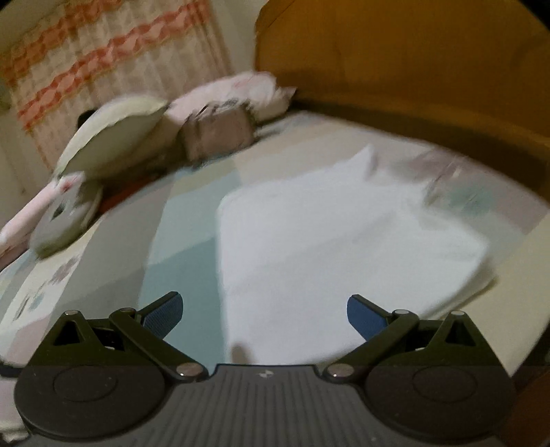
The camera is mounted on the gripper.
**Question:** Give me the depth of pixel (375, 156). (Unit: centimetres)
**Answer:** 29 centimetres

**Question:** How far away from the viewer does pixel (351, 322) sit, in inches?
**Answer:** 5 inches

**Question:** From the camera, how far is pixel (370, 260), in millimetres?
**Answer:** 180 millimetres

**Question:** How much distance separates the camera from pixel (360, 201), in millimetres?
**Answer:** 232 millimetres

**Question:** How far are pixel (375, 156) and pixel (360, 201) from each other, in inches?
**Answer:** 4 inches

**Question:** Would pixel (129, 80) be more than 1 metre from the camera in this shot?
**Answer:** yep

